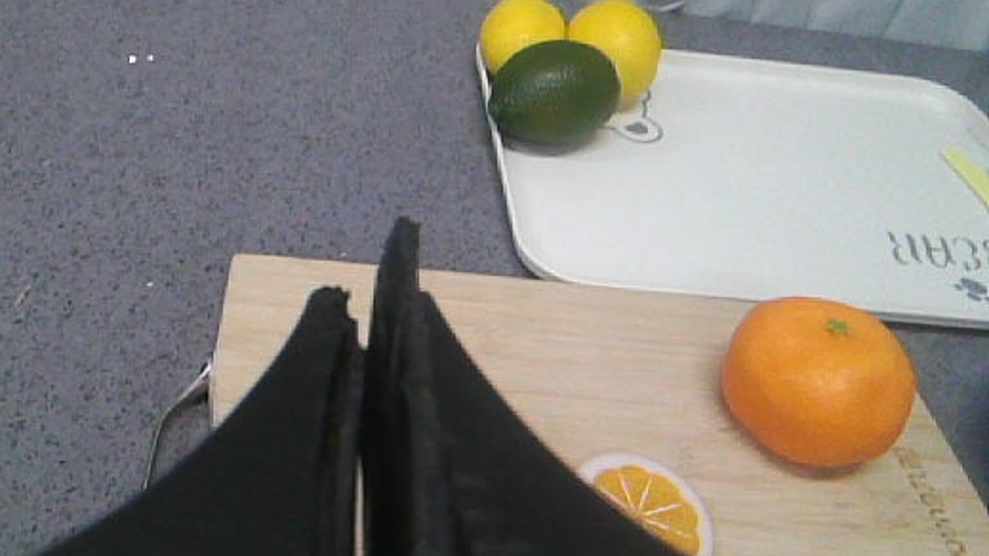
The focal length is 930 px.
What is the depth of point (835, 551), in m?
0.367
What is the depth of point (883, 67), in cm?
75.7
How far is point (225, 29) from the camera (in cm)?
65.4
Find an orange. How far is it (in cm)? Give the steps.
Location: (818, 377)
Edge pixels: (792, 460), (843, 305)
Size in the image = √((843 - 792)² + (460 - 305)²) = 163 px
Actual size ≈ 6.8 cm
Distance from the camera = focal length · actual size / size in the image = 930 · 6.8 / 163 = 38.8 cm
